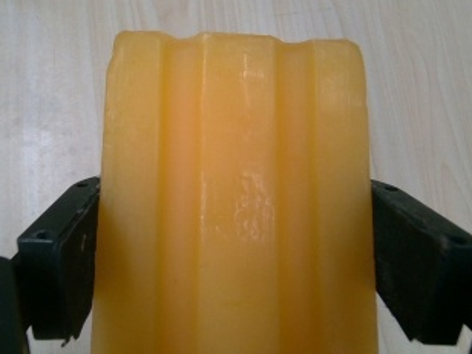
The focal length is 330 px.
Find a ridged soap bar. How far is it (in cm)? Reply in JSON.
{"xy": [235, 255], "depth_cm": 7.7}
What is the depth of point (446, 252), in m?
0.062
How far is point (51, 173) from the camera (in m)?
0.215
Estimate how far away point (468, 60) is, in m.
0.249
